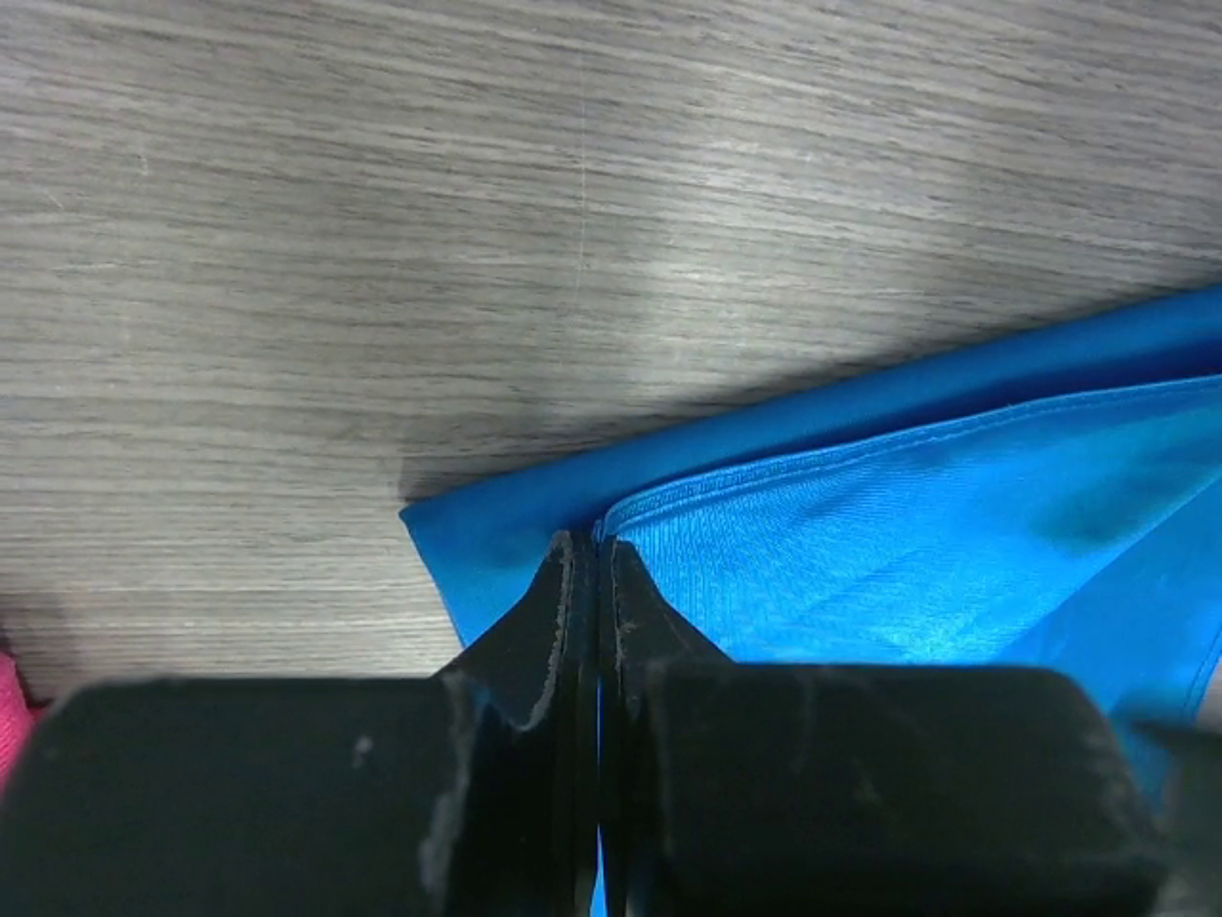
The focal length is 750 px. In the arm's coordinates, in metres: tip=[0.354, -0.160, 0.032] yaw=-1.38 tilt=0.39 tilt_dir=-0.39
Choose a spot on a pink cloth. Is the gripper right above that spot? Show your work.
Pink cloth: at (14, 715)
Where the gripper would land: (581, 514)
Offset right in the picture ≈ -0.115 m
Offset up in the picture ≈ -0.025 m
Picture right, in the arm's axes = (cos(yaw), sin(yaw)) = (cos(-1.38), sin(-1.38)) = (0.190, -0.982)
Picture up, in the arm's axes = (-sin(yaw), cos(yaw)) = (0.982, 0.190)
Move = offset right · picture right + offset up · picture up = -0.115 · (0.190, -0.982) + (-0.025) · (0.982, 0.190) = (-0.046, 0.108) m
Target = tip + move = (0.354, -0.160) + (-0.046, 0.108) = (0.308, -0.052) m
Distance to move = √((-0.046)² + 0.108²) = 0.117 m
Lined up (within 0.02 m)? 0.117 ≥ 0.02, so no
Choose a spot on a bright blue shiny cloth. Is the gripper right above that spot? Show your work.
Bright blue shiny cloth: at (1007, 501)
Where the gripper would land: (581, 514)
Offset right in the picture ≈ 0.107 m
Offset up in the picture ≈ -0.010 m
Picture right, in the arm's axes = (cos(yaw), sin(yaw)) = (cos(-1.38), sin(-1.38)) = (0.190, -0.982)
Picture up, in the arm's axes = (-sin(yaw), cos(yaw)) = (0.982, 0.190)
Move = offset right · picture right + offset up · picture up = 0.107 · (0.190, -0.982) + (-0.010) · (0.982, 0.190) = (0.011, -0.107) m
Target = tip + move = (0.354, -0.160) + (0.011, -0.107) = (0.365, -0.267) m
Distance to move = √(0.011² + (-0.107)²) = 0.108 m
Lined up (within 0.02 m)? 0.108 ≥ 0.02, so no
